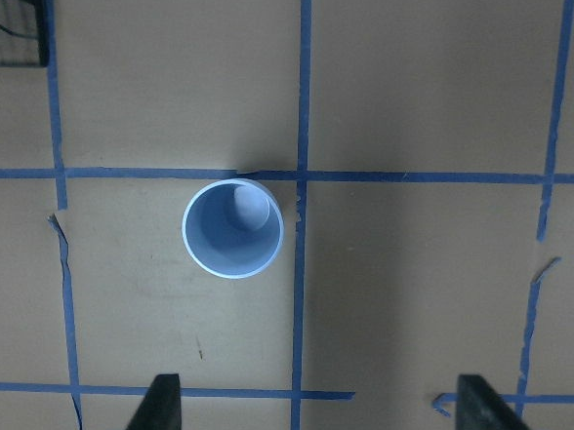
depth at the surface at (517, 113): 44 centimeters.
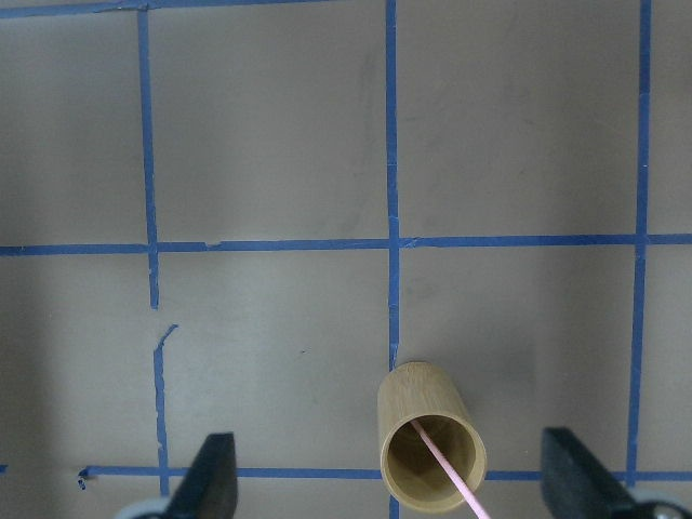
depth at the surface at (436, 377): 46 centimeters.
